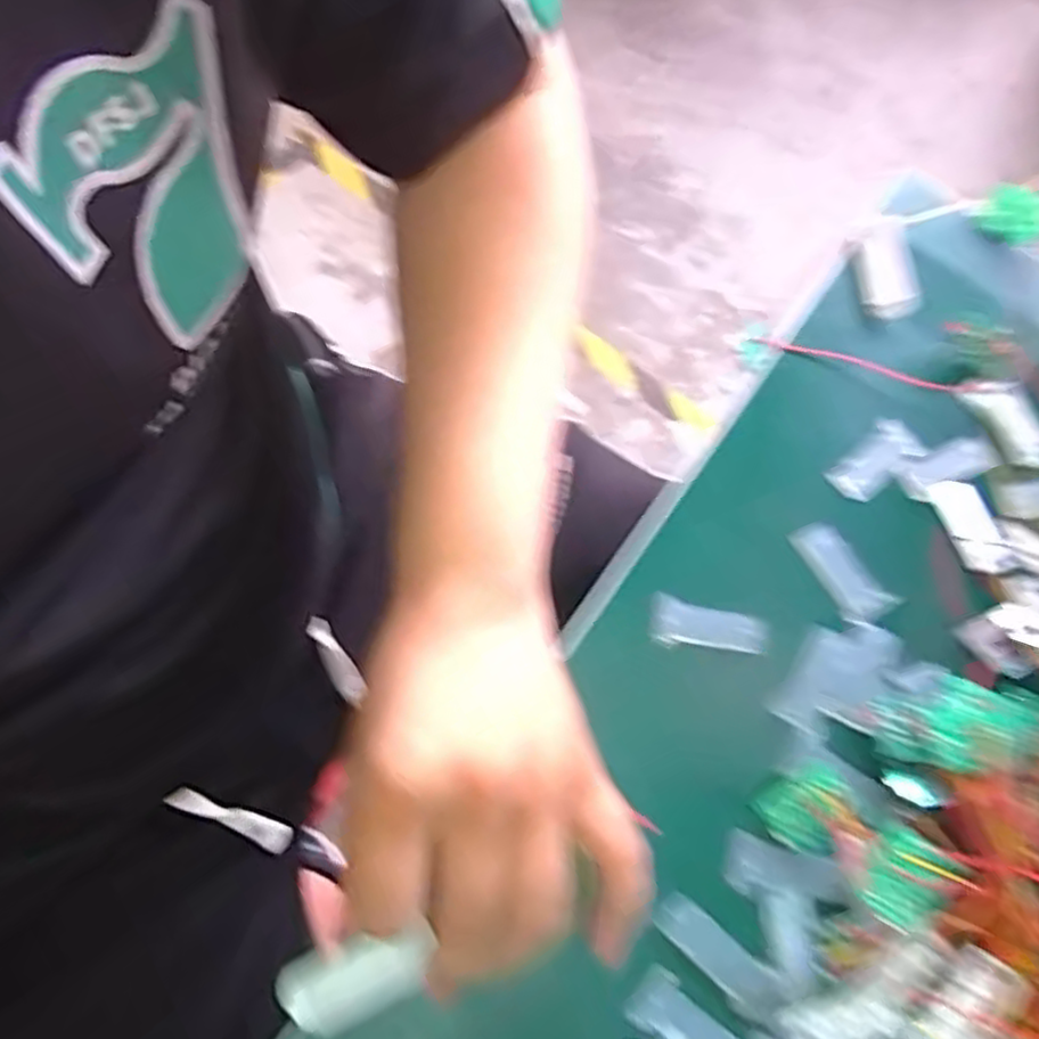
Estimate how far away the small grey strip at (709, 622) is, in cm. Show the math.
Edges: (650, 615), (767, 645)
Real size ≈ 5.5 cm
Size in pixels = √((767 - 650)² + (645 - 615)²) = 121 px
Focal length ≈ 810 px
Depth = focal length · real size / size in pixels = 810 · 5.5 / 121 = 36.8 cm
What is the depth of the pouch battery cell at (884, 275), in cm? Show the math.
Edges: (873, 219), (897, 320)
Real size ≈ 5.6 cm
Size in pixels = √((897 - 873)² + (320 - 219)²) = 104 px
Depth = focal length · real size / size in pixels = 810 · 5.6 / 104 = 43.6 cm
